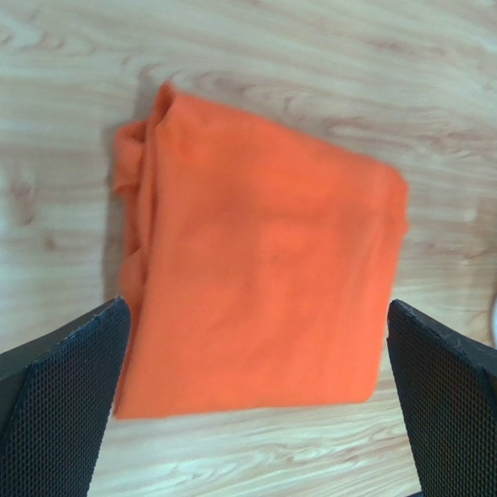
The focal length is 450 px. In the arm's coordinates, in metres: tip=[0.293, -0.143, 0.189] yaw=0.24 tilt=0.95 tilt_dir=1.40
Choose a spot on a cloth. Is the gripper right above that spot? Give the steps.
Cloth: at (267, 225)
Where the gripper would land: (145, 276)
Error right in the picture ≈ 0.088 m
Error up in the picture ≈ 0.033 m
Picture right, in the arm's axes = (cos(yaw), sin(yaw)) = (cos(0.24), sin(0.24)) = (0.971, 0.238)
Picture up, in the arm's axes = (-sin(yaw), cos(yaw)) = (-0.238, 0.971)
Move = error right · picture right + error up · picture up = 0.088 · (0.971, 0.238) + 0.033 · (-0.238, 0.971) = (0.078, 0.053) m
Target = tip + move = (0.293, -0.143) + (0.078, 0.053) = (0.371, -0.090) m
Length of the move = √(0.078² + 0.053²) = 0.094 m
Lined up (within 0.02 m)? 0.094 ≥ 0.02, so no
